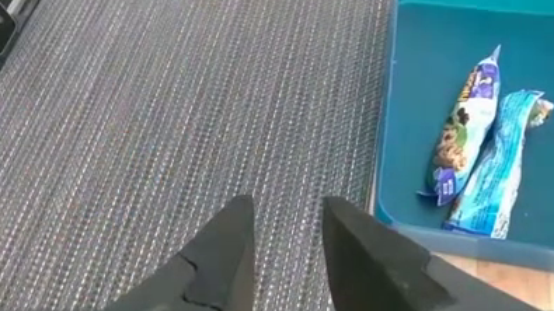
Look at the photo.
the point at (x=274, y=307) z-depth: 13 inches
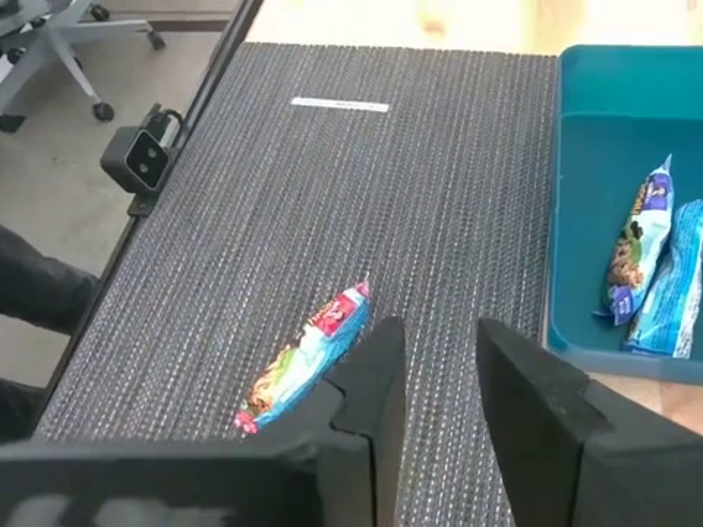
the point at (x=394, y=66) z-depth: 19 inches
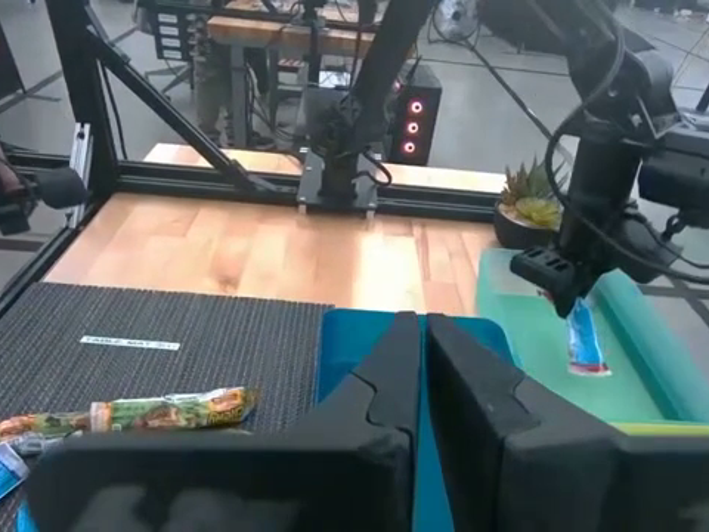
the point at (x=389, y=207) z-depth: 30 inches
